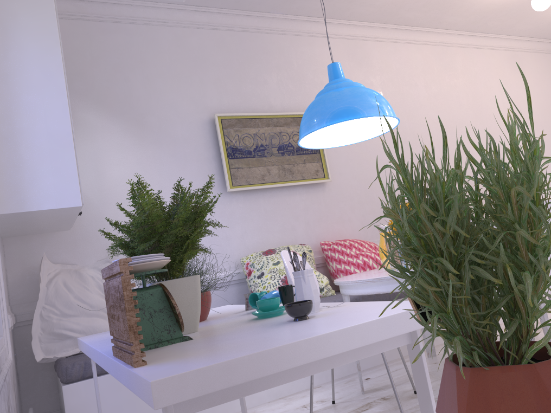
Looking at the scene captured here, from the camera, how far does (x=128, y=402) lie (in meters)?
2.48

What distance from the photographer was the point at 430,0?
177 inches

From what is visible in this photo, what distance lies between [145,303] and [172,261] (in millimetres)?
220

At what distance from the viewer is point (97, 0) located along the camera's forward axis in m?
3.53

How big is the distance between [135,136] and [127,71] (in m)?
0.51

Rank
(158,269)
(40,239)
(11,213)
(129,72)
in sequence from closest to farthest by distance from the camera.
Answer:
(158,269), (11,213), (40,239), (129,72)

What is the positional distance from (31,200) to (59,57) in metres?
0.76

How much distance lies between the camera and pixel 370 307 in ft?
4.35

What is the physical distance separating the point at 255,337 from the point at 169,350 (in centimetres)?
22

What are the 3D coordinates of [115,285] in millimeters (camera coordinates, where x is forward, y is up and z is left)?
(1122, -184, 372)

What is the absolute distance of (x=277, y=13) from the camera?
13.8 ft

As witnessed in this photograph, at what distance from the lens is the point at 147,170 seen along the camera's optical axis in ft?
11.5

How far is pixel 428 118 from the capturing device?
4932mm

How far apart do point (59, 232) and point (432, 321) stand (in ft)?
10.5

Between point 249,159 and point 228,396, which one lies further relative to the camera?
point 249,159

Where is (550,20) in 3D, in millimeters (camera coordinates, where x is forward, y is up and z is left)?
(5475, 2121, -3127)

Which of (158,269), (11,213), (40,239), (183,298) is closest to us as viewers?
(158,269)

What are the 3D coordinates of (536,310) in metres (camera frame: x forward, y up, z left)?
(0.39, -0.08, -0.21)

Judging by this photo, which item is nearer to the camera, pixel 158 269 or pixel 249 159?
pixel 158 269

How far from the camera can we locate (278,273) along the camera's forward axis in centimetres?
337

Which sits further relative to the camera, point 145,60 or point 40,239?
point 145,60

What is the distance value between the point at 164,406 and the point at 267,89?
3.54m

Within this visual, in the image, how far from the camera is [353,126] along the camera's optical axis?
114 inches
